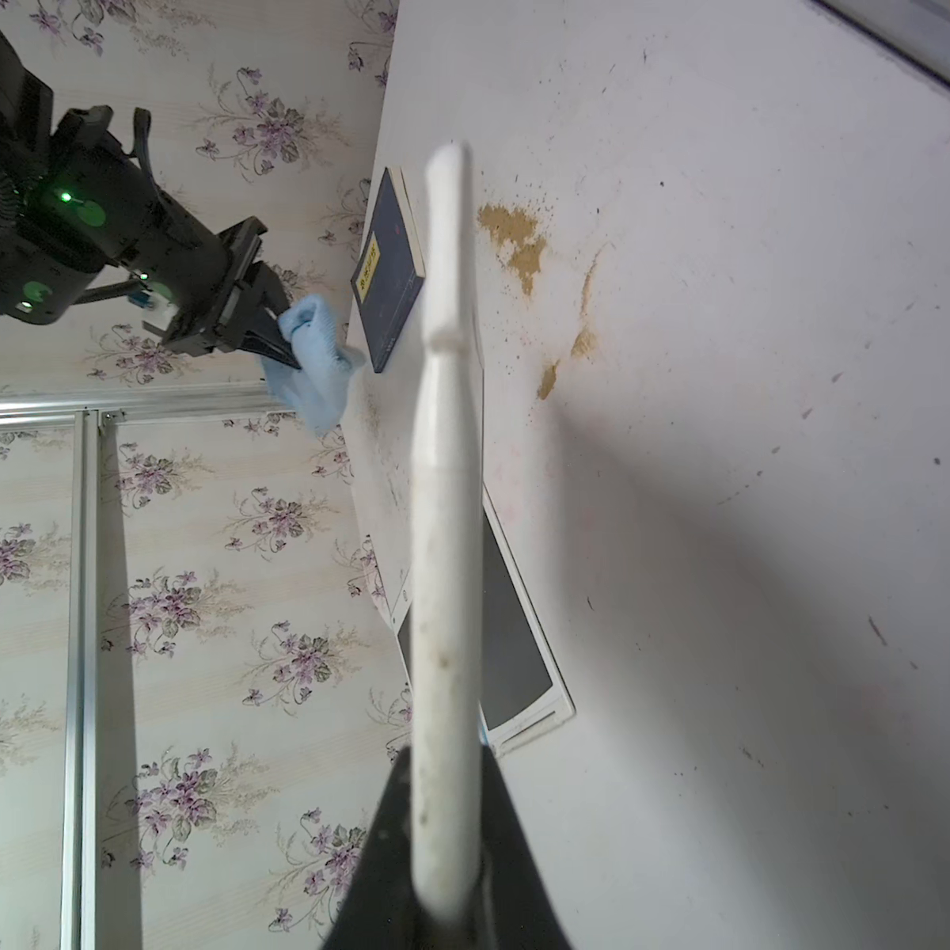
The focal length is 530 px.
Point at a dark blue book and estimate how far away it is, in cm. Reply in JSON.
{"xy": [388, 270], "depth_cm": 59.3}
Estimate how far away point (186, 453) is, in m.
0.882
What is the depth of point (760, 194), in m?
0.213
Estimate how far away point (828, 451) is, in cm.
19.9
